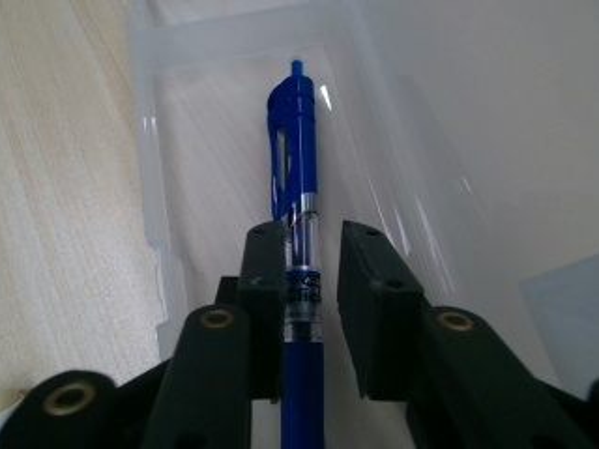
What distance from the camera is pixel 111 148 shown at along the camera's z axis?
137 millimetres

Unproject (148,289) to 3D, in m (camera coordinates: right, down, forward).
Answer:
(-0.046, 0.020, 0.121)

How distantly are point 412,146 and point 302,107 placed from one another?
1.87 inches

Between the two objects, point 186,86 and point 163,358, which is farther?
point 186,86

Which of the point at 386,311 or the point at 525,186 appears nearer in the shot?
the point at 386,311

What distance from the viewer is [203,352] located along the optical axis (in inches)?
2.33

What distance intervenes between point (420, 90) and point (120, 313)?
0.418ft

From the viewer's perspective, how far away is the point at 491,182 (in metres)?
0.140

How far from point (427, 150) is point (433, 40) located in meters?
0.049

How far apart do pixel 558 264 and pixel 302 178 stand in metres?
0.088

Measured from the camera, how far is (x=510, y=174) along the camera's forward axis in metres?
0.141

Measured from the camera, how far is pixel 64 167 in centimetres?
13.3

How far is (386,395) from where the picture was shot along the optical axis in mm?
74

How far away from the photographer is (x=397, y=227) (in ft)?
0.435

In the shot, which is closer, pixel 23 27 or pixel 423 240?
pixel 423 240

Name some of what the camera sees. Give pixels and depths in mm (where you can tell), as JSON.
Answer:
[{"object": "open clear plastic box", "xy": [184, 167]}, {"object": "blue pen", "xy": [294, 141], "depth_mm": 111}]

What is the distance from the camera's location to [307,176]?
0.345ft

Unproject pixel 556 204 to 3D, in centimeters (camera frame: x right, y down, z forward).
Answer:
(8.4, -0.6, 13.8)
